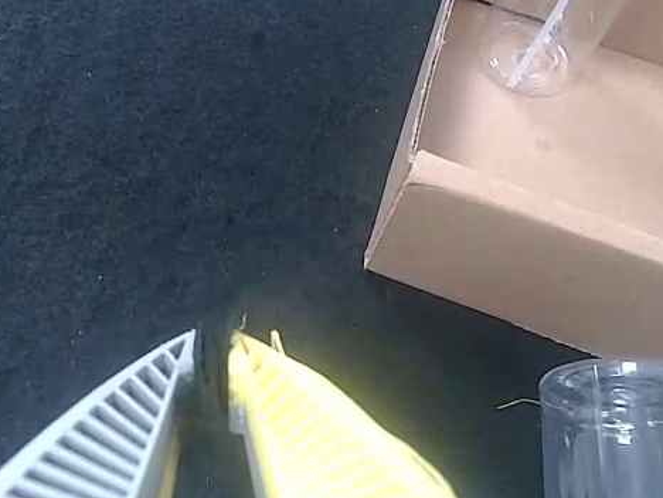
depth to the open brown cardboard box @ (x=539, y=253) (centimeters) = 16.8
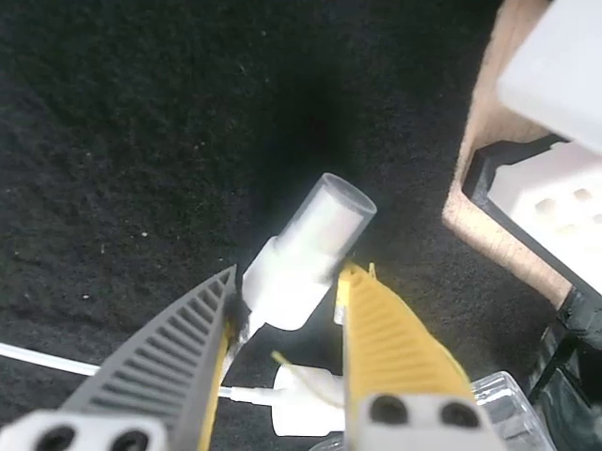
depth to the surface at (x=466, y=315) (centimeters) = 15.1
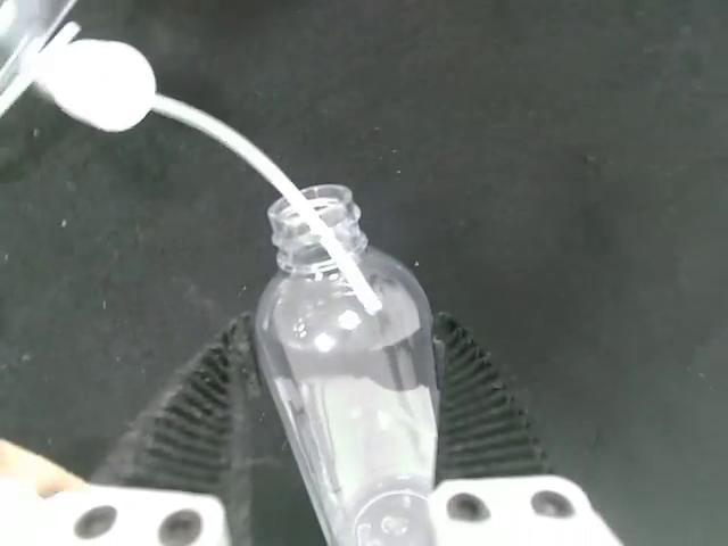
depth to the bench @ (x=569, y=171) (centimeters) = 23.0
